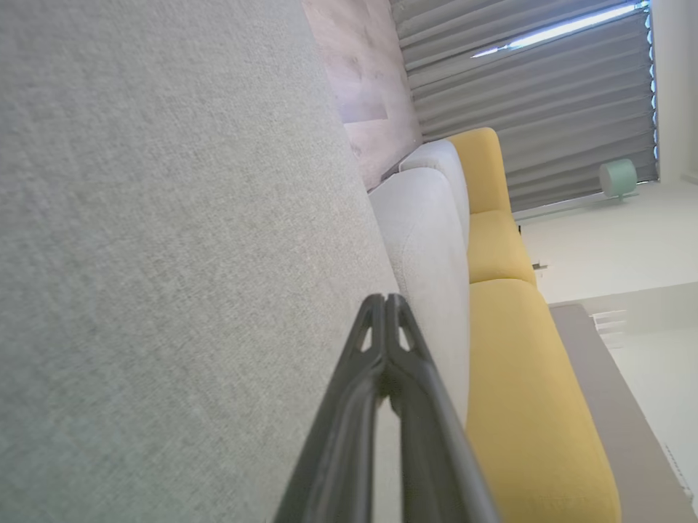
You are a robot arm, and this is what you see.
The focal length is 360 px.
The camera is separated from the spot at pixel 257,77 by 25cm.
In camera coordinates, the spot at pixel 635,201 has a depth of 270cm.
The depth of the spot at pixel 617,362 is 160cm.
The z-distance from the camera to the spot at pixel 615,91 is 284cm.
